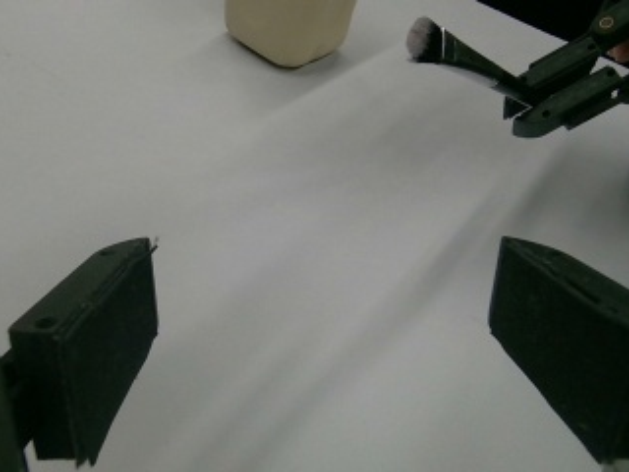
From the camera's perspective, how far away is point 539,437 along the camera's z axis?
19.2 cm

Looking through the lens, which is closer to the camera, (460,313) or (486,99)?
(460,313)

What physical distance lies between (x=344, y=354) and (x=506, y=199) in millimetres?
162

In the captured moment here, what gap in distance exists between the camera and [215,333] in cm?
18.7

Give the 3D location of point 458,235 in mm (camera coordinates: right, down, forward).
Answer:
(84, -1, 257)

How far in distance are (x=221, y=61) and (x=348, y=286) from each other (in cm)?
20.5

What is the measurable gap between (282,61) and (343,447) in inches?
10.35

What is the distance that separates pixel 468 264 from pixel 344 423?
4.62 inches

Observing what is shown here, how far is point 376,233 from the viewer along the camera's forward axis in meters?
0.245

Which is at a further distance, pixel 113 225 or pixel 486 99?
pixel 486 99

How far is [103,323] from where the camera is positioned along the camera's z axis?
2.79 inches

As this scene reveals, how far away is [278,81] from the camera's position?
12.46 inches

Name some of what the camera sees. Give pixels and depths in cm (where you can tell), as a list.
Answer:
- cup (285,26): 29.7 cm
- brush (460,52)

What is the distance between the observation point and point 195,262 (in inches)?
8.14

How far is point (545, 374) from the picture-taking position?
83mm

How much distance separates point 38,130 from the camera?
237mm

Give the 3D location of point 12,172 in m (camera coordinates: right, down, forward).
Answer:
(-0.162, -0.034, 0.215)

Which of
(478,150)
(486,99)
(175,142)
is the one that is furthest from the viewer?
(486,99)
